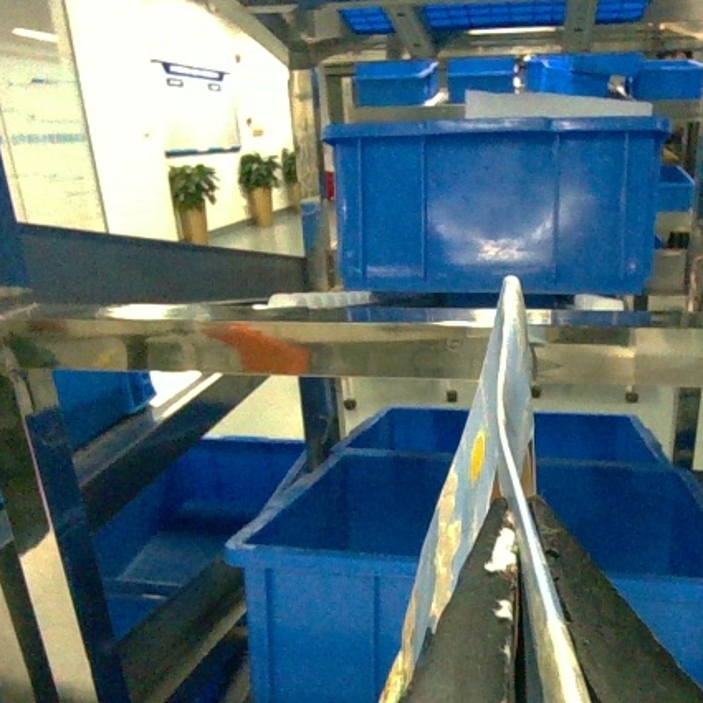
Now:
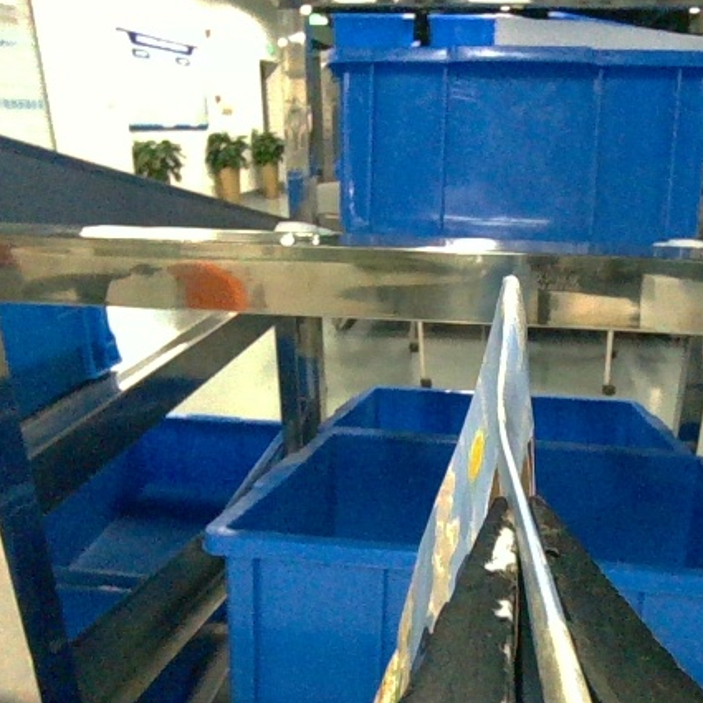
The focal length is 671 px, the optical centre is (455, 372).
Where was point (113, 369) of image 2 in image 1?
[150, 403]
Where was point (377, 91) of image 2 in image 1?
[365, 161]
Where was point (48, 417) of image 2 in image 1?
[96, 449]
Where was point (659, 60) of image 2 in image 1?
[607, 125]
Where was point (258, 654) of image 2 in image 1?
[273, 650]
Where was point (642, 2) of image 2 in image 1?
[619, 46]
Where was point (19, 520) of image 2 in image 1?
[73, 538]
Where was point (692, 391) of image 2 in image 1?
[685, 404]
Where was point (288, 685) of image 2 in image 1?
[298, 676]
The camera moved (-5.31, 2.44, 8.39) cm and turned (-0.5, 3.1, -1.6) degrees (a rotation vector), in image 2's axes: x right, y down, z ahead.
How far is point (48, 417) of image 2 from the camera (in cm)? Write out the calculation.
In image 1: (96, 449)
Lens distortion: small
Corrected for the turn = (96, 449) rotated by (0.5, -3.1, 1.6) degrees = (46, 435)
Parallax in y = 435 − 417 = 18 px
Pixels from centre = 435 − 372 = 63 px
Depth = (focal length × move down − pixels from centre × move ahead) ÷ parallax = (671 × 2.44 − 63 × 8.39) ÷ 18 = (1637.24 − 528.57) ÷ 18 = 1108.67 ÷ 18 = 61.6 cm
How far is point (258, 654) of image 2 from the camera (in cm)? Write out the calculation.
In image 1: (273, 650)
Lens distortion: small
Corrected for the turn = (273, 650) rotated by (0.5, -3.1, 1.6) degrees = (226, 642)
Parallax in x = 226 − 258 = -32 px
Pixels from centre = 226 − 455 = -229 px
Depth = (focal length × move right − pixels from centre × move ahead) ÷ parallax = (671 × (-5.31) − (-229) × 8.39) ÷ (-32) = (-3563.01 − (-1921.31)) ÷ (-32) = -1641.7 ÷ (-32) = 51.3 cm
